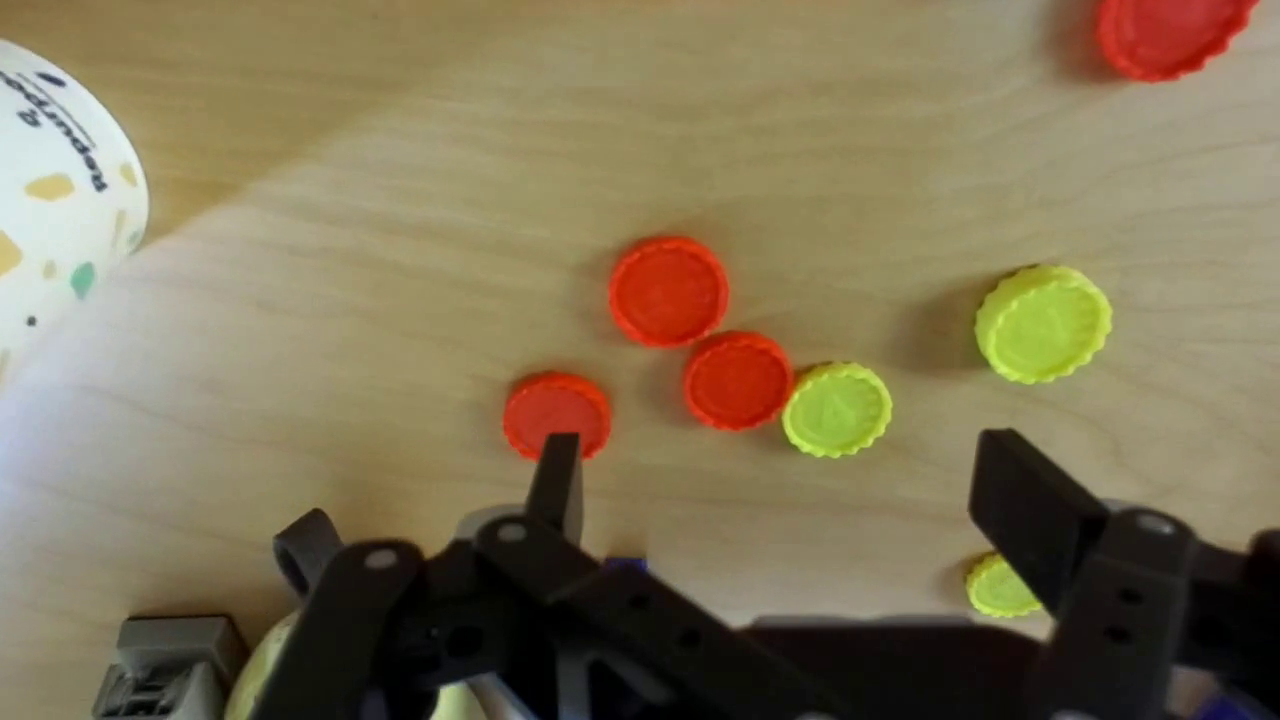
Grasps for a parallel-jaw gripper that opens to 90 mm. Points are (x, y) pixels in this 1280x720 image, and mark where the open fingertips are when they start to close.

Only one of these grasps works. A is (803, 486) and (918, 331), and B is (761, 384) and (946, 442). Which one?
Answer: A

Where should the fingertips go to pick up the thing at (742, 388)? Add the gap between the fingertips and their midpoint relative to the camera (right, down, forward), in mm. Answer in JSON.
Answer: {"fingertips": [[659, 363], [895, 429]], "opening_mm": 78, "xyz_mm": [41, 10, 219]}

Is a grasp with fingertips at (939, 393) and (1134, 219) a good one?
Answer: Yes

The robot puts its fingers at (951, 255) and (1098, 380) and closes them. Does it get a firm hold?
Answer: Yes

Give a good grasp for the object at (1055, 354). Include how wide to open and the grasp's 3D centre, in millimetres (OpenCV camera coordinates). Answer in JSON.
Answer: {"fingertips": [[951, 376], [1125, 252]], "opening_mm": 54, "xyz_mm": [108, -13, 204]}

